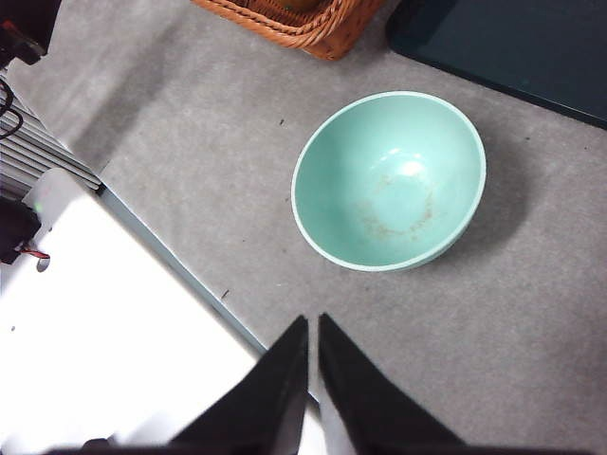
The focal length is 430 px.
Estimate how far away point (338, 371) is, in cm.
8.8
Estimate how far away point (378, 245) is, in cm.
30.0
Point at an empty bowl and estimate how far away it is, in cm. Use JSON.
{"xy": [389, 180], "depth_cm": 31.6}
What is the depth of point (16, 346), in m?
0.42
